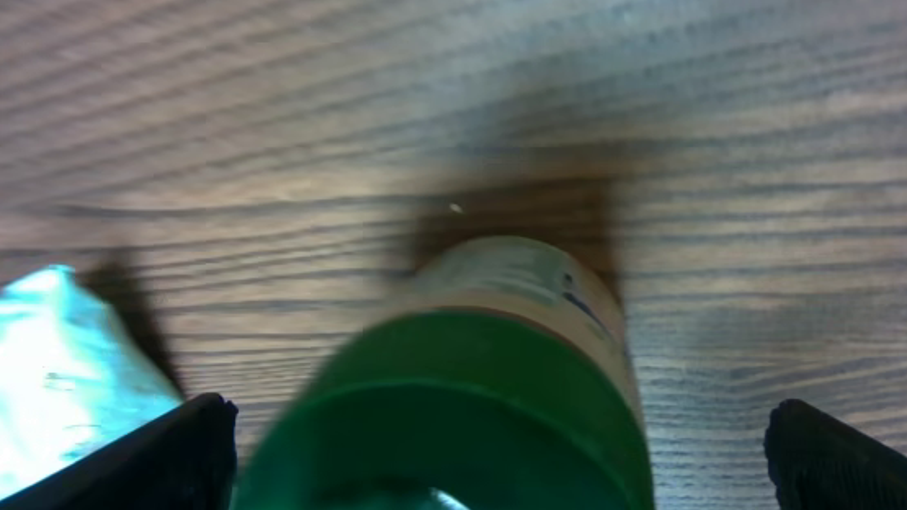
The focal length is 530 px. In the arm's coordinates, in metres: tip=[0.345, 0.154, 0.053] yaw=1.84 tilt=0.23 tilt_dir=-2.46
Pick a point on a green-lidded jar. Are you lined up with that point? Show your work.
Green-lidded jar: pixel (463, 422)
Going straight down, the gripper lands at: (535, 305)
Gap right in the image ≈ -0.004 m
Gap up in the image ≈ 0.016 m (measured in the arm's xy plane; from this camera angle, the point appears below the landing spot)
Image right, in the arm's axes = (cos(yaw), sin(yaw)) = (cos(1.84), sin(1.84)) = (-0.266, 0.964)
Image up, in the arm's axes = (-sin(yaw), cos(yaw)) = (-0.964, -0.266)
Move = gap right · image right + gap up · image up = -0.004 · (-0.266, 0.964) + 0.016 · (-0.964, -0.266) = (-0.014, -0.008) m
Goal = tip + move = (0.345, 0.154) + (-0.014, -0.008) = (0.331, 0.146) m
Distance to move = √((-0.014)² + (-0.008)²) = 0.016 m
Lined up (within 0.02 m)? 0.016 < 0.02, so yes
